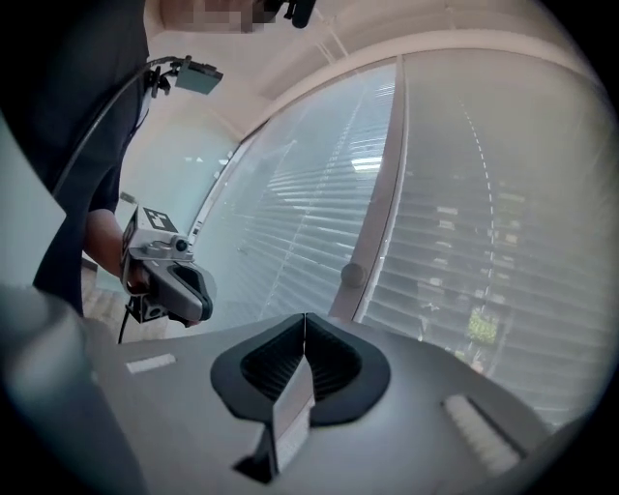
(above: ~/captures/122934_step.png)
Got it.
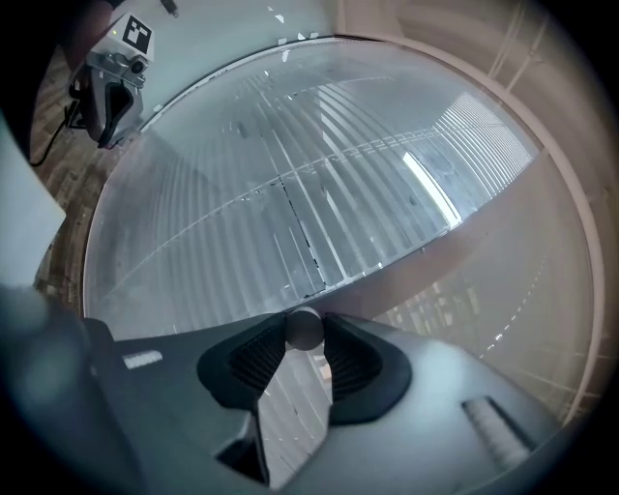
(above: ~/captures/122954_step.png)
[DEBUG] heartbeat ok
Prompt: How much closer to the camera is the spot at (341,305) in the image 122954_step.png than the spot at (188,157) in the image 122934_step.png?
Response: 106.1 cm

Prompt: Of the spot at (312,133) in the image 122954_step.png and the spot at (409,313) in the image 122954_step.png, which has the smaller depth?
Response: the spot at (409,313) in the image 122954_step.png

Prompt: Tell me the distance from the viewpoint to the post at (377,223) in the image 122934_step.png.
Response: 17.7 cm

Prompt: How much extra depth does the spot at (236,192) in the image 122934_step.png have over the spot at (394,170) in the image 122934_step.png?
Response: 48.8 cm

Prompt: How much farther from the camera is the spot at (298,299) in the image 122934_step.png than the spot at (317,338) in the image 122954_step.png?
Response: 14.6 cm

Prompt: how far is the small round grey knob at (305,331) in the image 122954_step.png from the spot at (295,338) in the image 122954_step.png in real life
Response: 1.0 cm

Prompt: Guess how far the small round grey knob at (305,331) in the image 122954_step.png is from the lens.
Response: 9.7 cm

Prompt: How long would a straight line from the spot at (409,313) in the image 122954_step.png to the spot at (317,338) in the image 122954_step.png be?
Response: 7.9 cm

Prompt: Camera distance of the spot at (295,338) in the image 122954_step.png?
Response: 9.7 cm

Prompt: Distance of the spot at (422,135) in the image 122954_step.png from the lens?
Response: 16.1 cm

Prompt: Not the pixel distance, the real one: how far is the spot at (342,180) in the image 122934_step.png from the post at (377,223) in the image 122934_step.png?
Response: 14.6 cm

